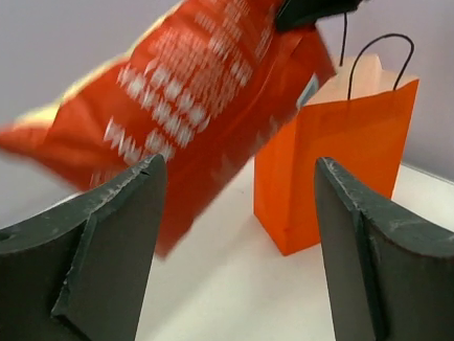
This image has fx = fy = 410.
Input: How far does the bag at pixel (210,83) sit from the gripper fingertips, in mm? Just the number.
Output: 150
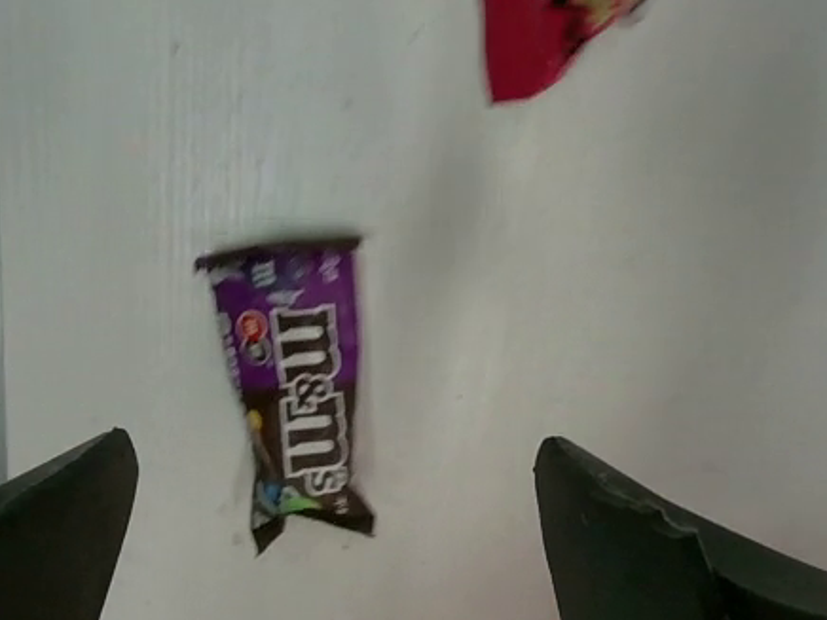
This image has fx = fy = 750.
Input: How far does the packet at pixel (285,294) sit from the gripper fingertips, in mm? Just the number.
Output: 138
